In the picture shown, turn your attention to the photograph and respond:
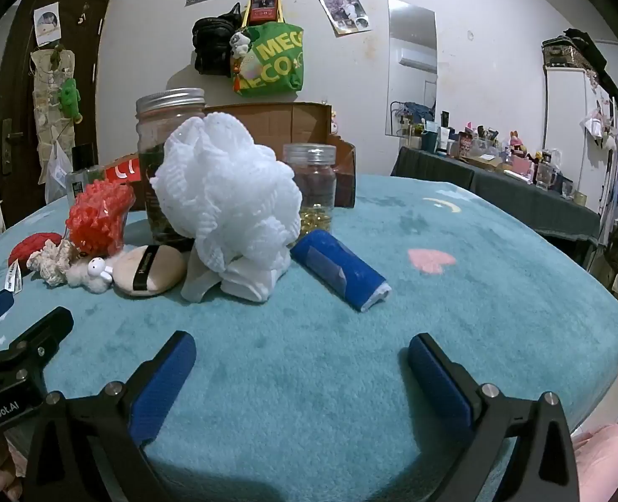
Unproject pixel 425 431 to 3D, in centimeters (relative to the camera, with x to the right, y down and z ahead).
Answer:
(4.5, 6.8, 7.3)

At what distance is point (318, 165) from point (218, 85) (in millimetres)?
1283

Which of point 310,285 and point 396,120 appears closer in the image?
point 310,285

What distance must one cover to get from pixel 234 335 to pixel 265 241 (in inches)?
1.91

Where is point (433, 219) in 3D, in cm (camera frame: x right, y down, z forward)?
(15.5, -4.0, 29.2)

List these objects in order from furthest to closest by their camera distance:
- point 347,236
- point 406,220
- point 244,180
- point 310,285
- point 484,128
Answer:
point 484,128 → point 406,220 → point 347,236 → point 310,285 → point 244,180

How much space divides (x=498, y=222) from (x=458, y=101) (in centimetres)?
130.4

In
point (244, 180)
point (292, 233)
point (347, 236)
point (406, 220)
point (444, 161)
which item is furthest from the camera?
point (444, 161)

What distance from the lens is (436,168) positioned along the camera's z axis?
2.964 feet

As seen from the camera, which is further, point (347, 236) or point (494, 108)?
point (494, 108)

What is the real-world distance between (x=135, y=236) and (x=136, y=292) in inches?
4.50

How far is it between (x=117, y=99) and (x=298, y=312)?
1723mm

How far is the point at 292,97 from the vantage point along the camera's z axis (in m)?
1.138

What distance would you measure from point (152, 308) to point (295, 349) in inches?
3.47

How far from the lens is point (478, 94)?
1093 mm

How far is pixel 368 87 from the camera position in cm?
111.9

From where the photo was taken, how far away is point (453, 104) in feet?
3.735

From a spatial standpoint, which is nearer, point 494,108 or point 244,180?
point 244,180

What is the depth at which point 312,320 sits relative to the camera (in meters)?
0.131

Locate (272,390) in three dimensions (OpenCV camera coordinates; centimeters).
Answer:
(-1.4, 5.6, 9.1)

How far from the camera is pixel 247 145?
0.392 ft

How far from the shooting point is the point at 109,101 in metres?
1.012

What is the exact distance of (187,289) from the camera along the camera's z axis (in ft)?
0.445
